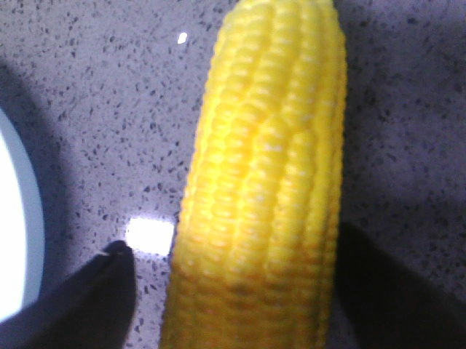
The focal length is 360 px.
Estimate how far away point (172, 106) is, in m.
0.145
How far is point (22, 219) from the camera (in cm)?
14.0
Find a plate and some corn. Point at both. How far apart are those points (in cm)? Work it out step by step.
Plate: pixel (22, 218), depth ≈ 14.0 cm
Corn: pixel (253, 258), depth ≈ 9.0 cm
Difference in the image plane ≈ 8.6 cm
Depth difference = 14.0 - 9.0 = 5.0 cm
Distance = √(difference in the image plane² + depth difference²) = √(8.6² + 5.0²) = 9.9 cm
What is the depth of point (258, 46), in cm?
9.6
